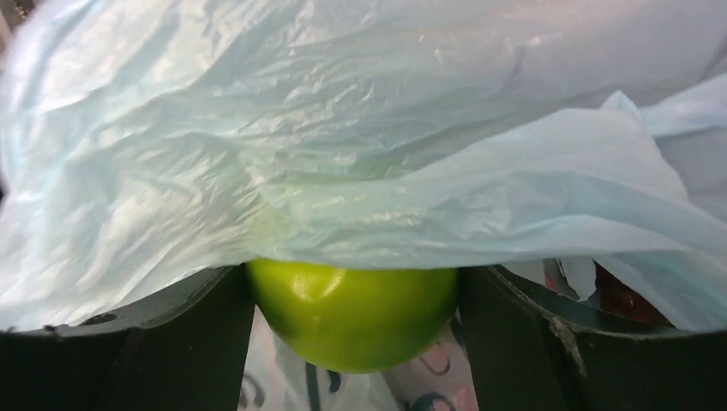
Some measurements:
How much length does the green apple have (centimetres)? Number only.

6.0

